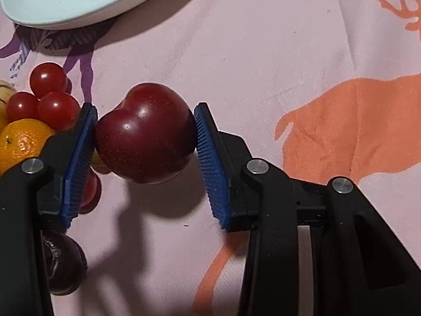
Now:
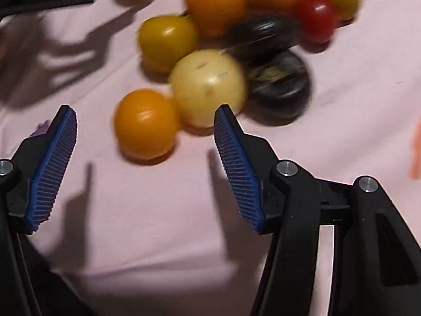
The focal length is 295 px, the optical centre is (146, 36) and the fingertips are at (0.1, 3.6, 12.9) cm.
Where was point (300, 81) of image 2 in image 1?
[55, 265]
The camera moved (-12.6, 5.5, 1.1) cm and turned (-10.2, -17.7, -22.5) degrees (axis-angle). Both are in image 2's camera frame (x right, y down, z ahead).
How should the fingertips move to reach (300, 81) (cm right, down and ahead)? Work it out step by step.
Match in image 1: (55, 265)
Lens distortion: too large to triangulate
Depth by eye ≈ 13.5 cm
Right of the camera ≈ 7.9 cm
Down from the camera ≈ 2.3 cm
From the fingertips = (right, down, depth) − fingertips = (7.9, 2.3, 13.5) − (0.1, 3.6, 12.9) = (7.8, -1.3, 0.6) cm
If I closed now, would that point be between the fingertips? no
